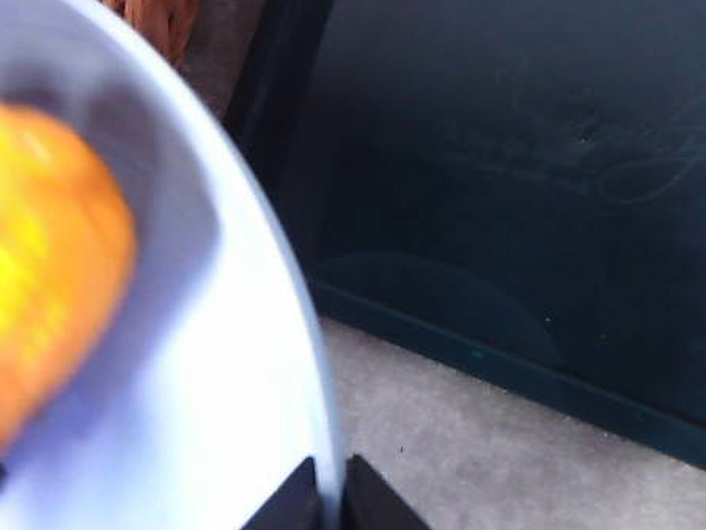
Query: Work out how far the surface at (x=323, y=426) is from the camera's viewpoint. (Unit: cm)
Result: approximately 9.6 cm
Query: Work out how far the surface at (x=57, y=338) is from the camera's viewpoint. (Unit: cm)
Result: approximately 12.3 cm
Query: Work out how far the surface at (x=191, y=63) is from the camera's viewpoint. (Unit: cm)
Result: approximately 30.6 cm
